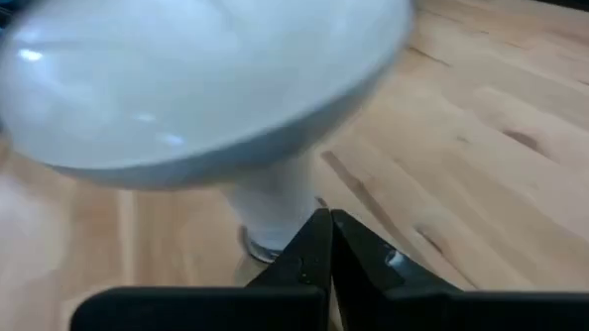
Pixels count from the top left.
Ranking the spot at pixel (53,195) and the spot at pixel (76,249) by depth, the farther comes out as the spot at pixel (53,195).
A straight line from the spot at pixel (76,249) to the spot at pixel (53,195) would be 9.2 cm long.
As far as I can tell, the spot at pixel (453,143) is 25.9 cm from the camera.
As for the spot at pixel (548,206) and the spot at pixel (164,207), the farther away is the spot at pixel (164,207).
